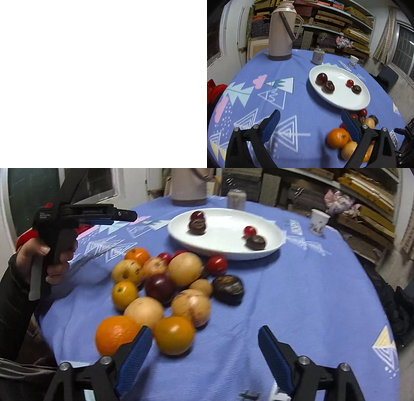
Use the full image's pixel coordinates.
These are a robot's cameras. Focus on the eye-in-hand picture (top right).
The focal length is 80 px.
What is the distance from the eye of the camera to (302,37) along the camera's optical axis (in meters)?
1.17

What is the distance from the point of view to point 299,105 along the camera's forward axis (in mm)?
210

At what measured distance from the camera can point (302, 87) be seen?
27.1cm

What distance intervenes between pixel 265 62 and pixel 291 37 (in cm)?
19.7

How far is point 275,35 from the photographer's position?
32.3 centimetres

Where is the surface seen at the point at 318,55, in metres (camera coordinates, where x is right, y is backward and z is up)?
(0.045, -0.408, 0.179)

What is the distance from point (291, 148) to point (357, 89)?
0.983 feet

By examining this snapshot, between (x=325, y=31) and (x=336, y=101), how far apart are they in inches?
56.57

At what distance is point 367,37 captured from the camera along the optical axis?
3.709 feet

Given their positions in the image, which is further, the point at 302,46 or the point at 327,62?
the point at 302,46

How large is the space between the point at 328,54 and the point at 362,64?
58.26 inches

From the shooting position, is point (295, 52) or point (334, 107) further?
point (295, 52)

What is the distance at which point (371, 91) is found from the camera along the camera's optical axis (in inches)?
13.46

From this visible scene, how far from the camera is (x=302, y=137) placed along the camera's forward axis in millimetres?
145

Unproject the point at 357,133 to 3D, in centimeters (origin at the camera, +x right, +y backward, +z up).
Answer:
(4.7, -6.2, -4.6)

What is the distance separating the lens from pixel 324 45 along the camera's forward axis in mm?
1292

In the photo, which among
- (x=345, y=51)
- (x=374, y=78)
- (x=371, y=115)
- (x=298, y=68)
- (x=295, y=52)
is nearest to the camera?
(x=371, y=115)
